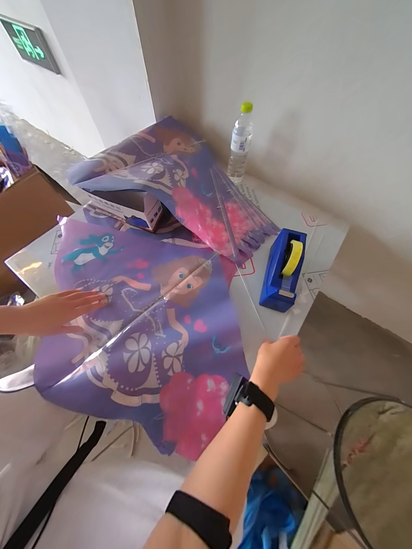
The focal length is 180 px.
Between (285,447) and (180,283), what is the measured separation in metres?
0.806

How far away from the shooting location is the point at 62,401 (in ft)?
1.228

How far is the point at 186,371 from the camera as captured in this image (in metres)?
0.402

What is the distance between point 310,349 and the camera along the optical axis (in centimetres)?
82.7

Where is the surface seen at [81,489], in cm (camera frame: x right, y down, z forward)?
(-23.2, 40.0, 32.8)

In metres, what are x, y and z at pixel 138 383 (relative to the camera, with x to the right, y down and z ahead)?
(-0.148, 0.240, 0.386)

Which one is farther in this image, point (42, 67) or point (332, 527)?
point (42, 67)

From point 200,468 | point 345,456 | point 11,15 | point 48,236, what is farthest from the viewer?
point 11,15

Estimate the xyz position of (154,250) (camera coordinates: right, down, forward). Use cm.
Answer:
(-15.9, -7.6, 55.1)

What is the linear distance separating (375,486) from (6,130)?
1.532 metres

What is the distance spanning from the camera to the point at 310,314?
904 millimetres

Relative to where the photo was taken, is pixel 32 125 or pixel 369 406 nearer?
pixel 369 406

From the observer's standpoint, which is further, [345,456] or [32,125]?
[32,125]

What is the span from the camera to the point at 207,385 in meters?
0.394

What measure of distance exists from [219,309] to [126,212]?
38.3 centimetres

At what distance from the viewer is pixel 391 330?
91.9cm

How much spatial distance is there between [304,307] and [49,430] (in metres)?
0.640

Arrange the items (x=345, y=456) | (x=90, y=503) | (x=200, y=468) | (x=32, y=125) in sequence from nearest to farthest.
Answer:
(x=200, y=468)
(x=90, y=503)
(x=345, y=456)
(x=32, y=125)

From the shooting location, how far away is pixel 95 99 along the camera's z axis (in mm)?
1031

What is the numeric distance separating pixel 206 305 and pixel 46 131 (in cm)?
206.7

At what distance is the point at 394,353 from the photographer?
34.76 inches

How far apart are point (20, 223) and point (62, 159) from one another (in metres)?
1.043

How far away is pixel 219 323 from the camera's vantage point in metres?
0.439
